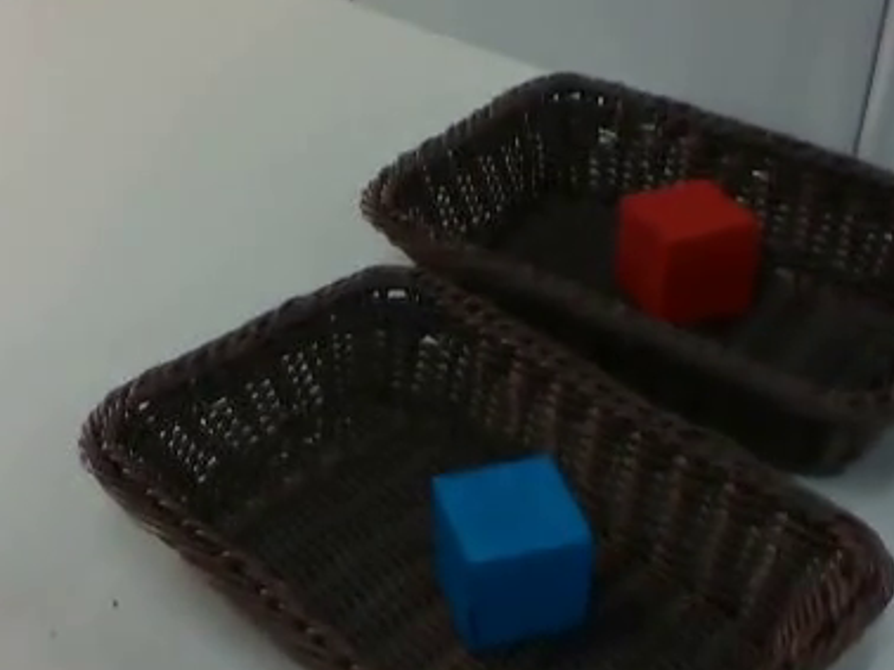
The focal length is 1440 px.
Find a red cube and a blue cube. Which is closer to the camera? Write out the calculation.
Red cube: at (687, 252), depth: about 67.9 cm
Blue cube: at (512, 552), depth: about 52.6 cm
Depths: 52.6 < 67.9
Closer to the camera: blue cube
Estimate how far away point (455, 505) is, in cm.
54.4
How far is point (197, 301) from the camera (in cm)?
76.4
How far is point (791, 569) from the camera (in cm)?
54.9
